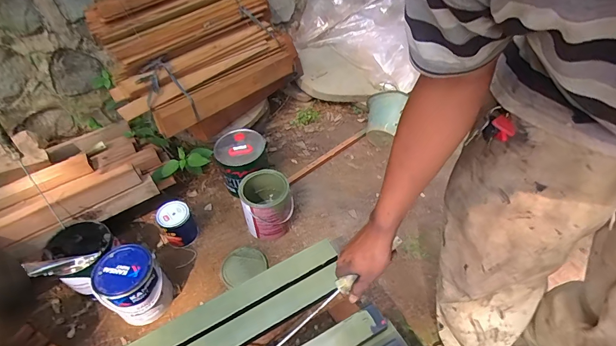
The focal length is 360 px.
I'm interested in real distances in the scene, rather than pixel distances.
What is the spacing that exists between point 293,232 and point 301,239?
1.51 inches

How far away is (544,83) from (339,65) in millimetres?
1395

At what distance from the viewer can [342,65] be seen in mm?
1753

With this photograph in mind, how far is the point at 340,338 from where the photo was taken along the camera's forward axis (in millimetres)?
756

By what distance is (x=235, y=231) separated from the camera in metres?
1.268

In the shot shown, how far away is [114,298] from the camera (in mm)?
929

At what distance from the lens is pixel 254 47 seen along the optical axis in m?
1.388

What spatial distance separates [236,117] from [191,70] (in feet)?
0.824

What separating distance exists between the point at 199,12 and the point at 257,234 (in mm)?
850

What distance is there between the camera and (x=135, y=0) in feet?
3.976

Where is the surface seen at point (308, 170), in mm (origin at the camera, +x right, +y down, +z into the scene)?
(3, -11, 1455)

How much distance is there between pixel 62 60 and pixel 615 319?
165.3 centimetres

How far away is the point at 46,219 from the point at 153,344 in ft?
2.005

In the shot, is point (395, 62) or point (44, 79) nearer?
point (44, 79)

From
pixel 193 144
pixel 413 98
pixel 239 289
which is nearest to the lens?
pixel 413 98

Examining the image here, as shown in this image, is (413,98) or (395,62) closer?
(413,98)

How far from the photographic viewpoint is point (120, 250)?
1.027 meters

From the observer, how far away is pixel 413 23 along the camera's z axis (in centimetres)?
34.0

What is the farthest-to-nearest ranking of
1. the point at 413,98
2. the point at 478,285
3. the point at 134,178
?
the point at 134,178, the point at 478,285, the point at 413,98

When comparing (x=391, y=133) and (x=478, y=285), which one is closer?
(x=478, y=285)

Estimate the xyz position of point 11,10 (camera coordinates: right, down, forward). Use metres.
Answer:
(-0.954, -0.524, 1.127)

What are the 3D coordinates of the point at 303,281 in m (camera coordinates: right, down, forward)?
(-0.010, 0.258, 0.843)

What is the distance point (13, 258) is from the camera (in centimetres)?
107.4
